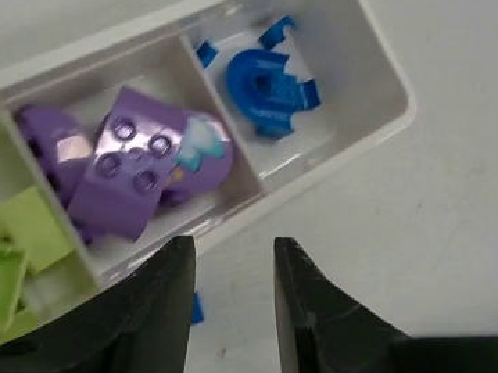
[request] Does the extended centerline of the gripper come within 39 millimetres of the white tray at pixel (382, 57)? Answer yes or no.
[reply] no
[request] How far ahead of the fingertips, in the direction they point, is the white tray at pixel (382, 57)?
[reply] 0.146 metres
